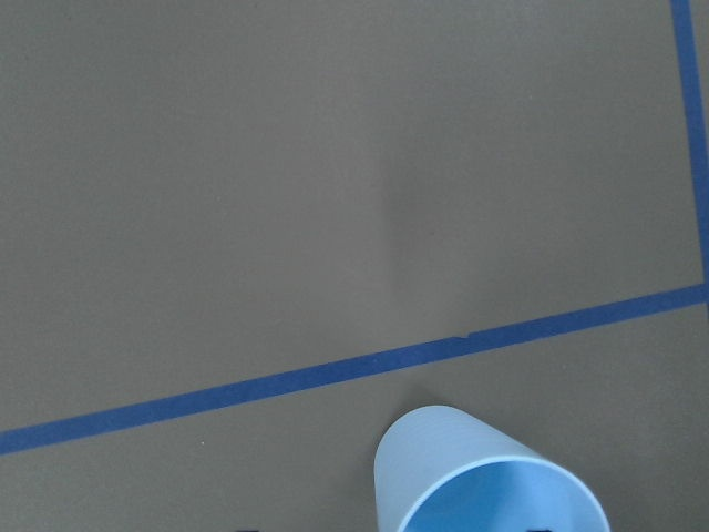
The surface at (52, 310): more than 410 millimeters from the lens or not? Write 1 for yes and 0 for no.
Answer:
0
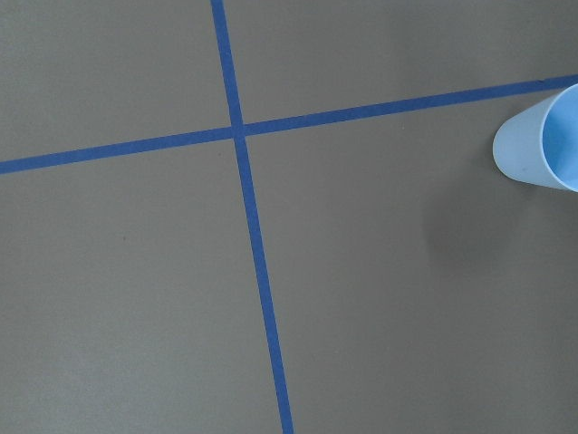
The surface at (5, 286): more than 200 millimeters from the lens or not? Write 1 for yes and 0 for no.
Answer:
1
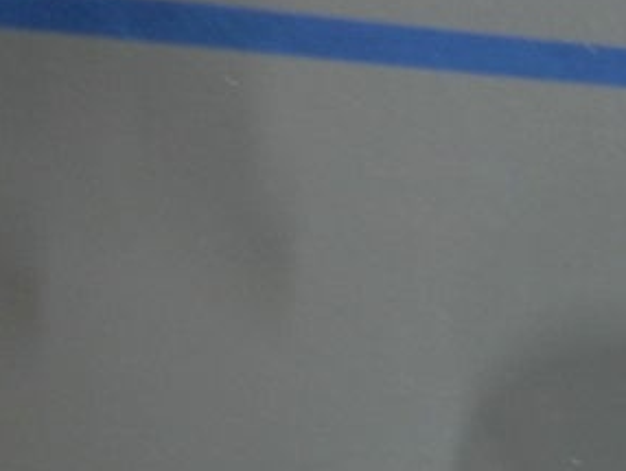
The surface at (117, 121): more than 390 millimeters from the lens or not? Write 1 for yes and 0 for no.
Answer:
0
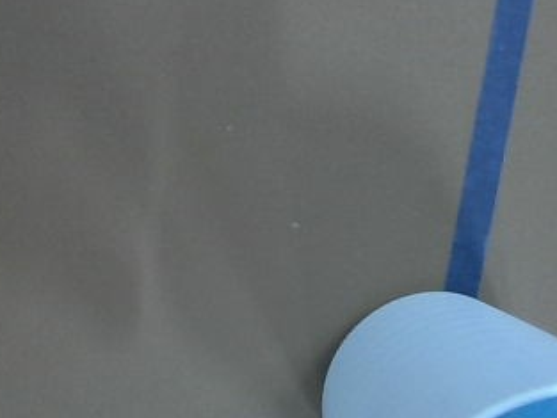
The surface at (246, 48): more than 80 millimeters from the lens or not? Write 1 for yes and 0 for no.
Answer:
1
